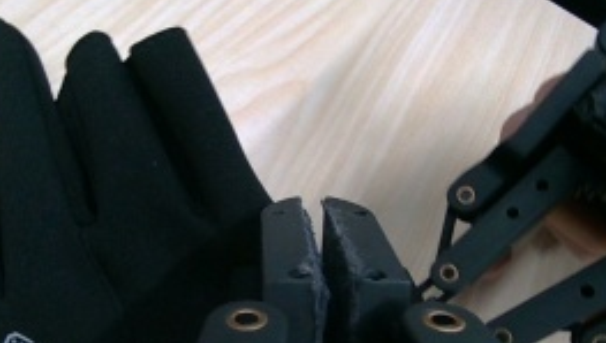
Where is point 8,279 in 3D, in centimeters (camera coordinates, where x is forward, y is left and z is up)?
(13.2, 8.2, -3.0)

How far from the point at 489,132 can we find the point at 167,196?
0.572 ft

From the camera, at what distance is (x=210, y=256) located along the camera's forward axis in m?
0.17

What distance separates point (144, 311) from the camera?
14.9cm

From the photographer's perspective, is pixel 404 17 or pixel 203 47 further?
pixel 404 17

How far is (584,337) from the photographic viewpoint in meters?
0.12

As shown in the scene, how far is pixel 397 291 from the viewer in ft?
0.26

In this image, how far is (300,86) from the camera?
0.24 meters

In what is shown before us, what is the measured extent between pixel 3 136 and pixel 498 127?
231mm

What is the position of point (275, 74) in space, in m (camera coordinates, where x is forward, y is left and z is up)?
(0.239, 0.013, 0.045)

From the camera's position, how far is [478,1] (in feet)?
1.12

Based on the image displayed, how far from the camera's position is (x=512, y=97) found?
29.2 centimetres

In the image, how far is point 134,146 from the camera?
0.18 meters

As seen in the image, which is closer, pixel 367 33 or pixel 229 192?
pixel 229 192

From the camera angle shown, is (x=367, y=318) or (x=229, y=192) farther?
(x=229, y=192)

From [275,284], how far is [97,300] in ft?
0.28

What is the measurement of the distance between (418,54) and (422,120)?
0.05m
